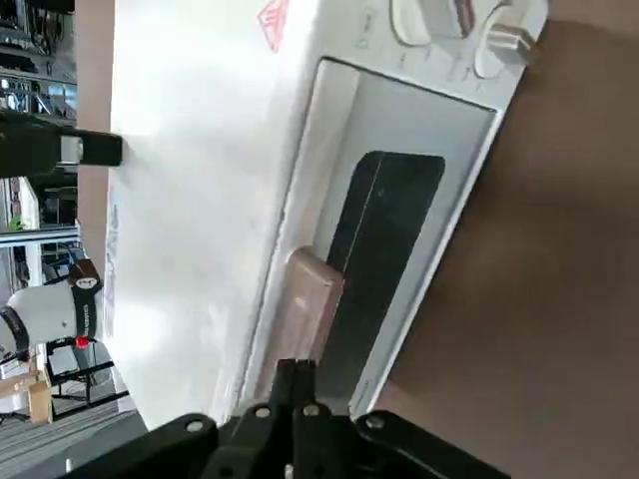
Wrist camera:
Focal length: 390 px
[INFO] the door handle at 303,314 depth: 16.7 cm
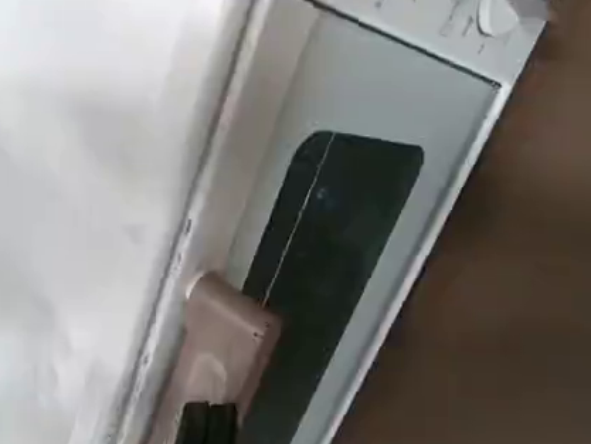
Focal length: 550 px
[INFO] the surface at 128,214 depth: 14.7 cm
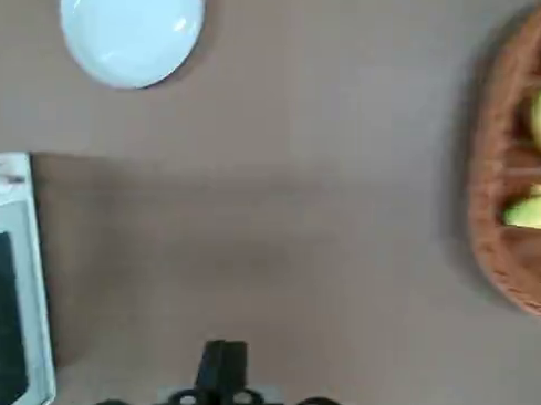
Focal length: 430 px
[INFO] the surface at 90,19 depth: 50.7 cm
